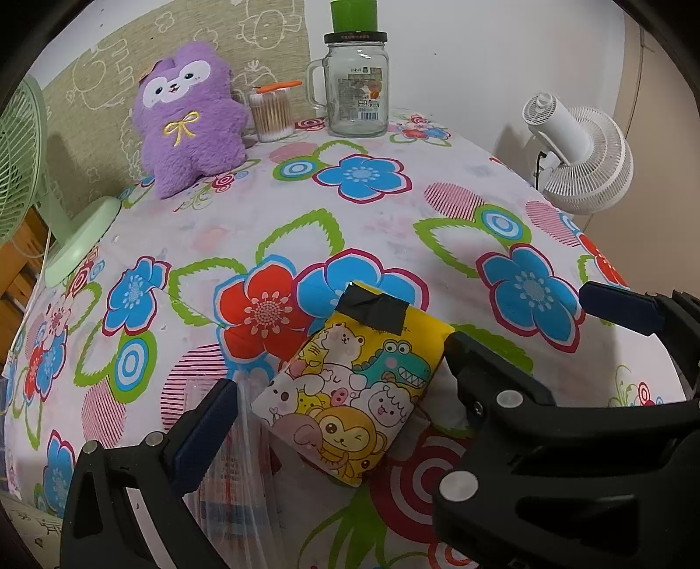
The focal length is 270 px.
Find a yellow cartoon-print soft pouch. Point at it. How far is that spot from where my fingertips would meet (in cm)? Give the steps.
Where the fingertips would meet: pixel (352, 375), depth ≈ 13.1 cm
Yellow cartoon-print soft pouch: pixel (355, 385), depth ≈ 9.4 cm
Ahead = object depth - fingertip depth = 9.4 - 13.1 = -3.7 cm
Right of the fingertips ≈ 0.1 cm
Down from the fingertips ≈ -0.6 cm
Straight-line distance = √(ahead² + right² + down²) = √((-3.7)² + 0.1² + (-0.6)²) = 3.7 cm
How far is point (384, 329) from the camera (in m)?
0.106
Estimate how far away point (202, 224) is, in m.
0.197
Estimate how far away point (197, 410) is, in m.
0.079
